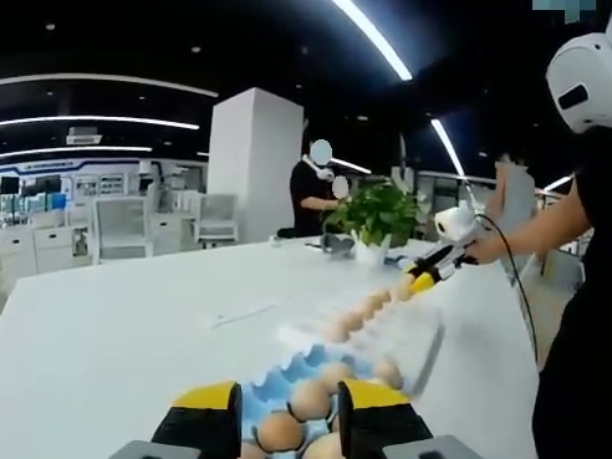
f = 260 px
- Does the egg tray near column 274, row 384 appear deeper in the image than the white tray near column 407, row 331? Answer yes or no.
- No.
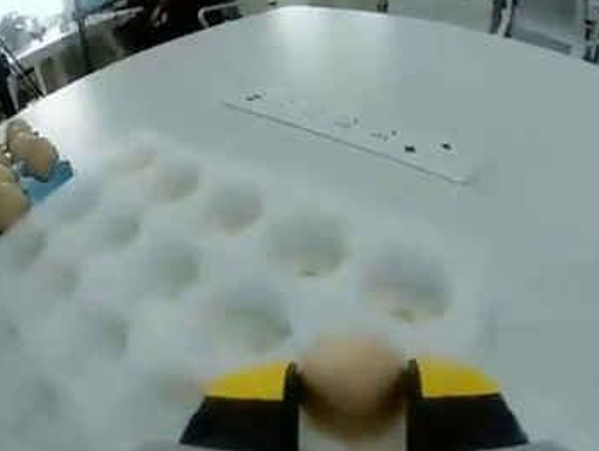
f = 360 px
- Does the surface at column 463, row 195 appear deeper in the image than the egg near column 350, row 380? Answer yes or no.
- Yes.
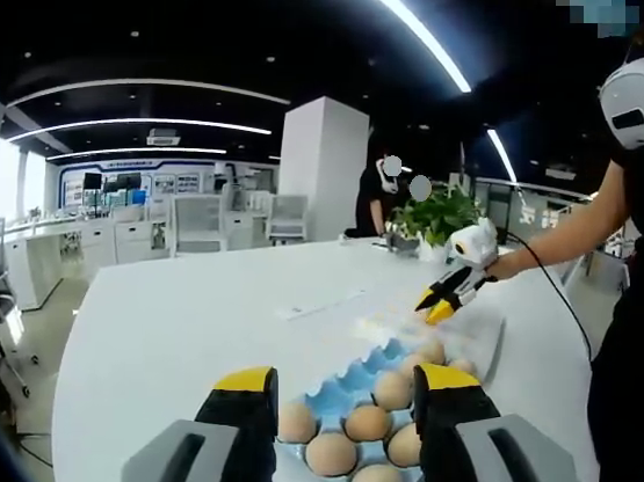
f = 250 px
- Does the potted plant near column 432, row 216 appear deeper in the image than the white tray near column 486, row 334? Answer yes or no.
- Yes.
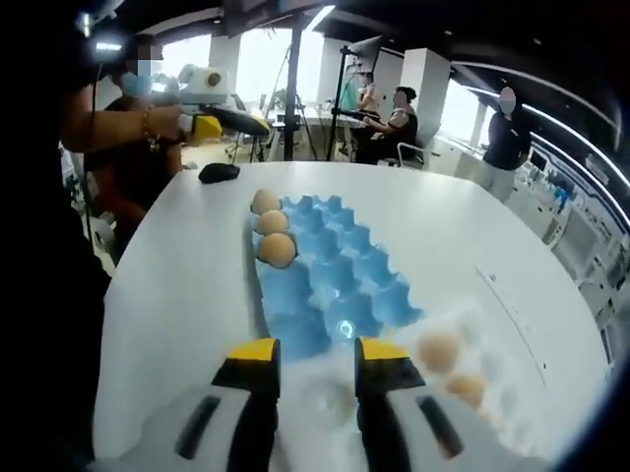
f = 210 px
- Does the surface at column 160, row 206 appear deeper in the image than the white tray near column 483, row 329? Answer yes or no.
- Yes.
